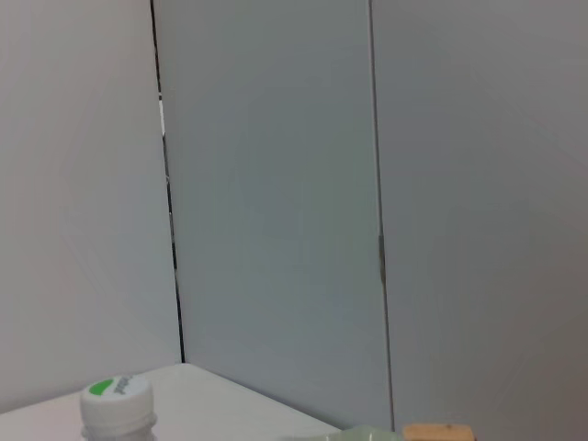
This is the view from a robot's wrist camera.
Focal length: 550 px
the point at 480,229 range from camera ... 44.5 centimeters
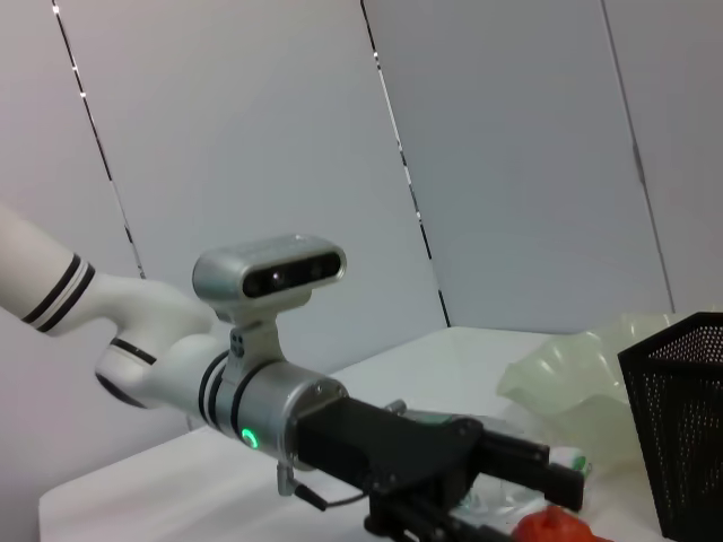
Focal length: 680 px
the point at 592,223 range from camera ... 74.6 centimeters
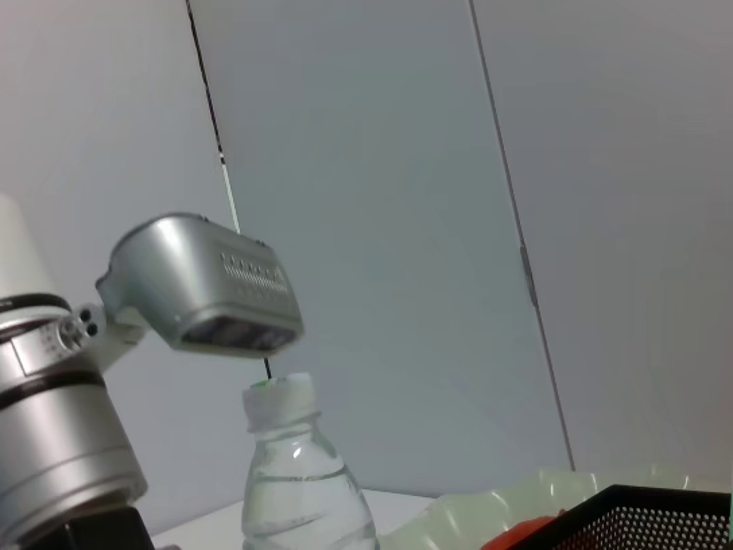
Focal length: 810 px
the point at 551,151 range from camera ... 59.3 centimeters
